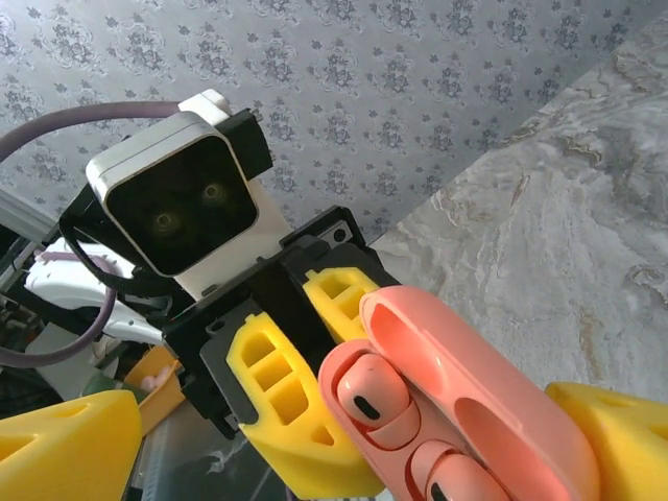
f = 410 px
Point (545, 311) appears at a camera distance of 40.7 cm.
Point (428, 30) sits 57.2 cm from the camera.
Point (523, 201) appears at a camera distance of 50.9 cm.
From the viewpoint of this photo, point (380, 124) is 63.8 cm away.
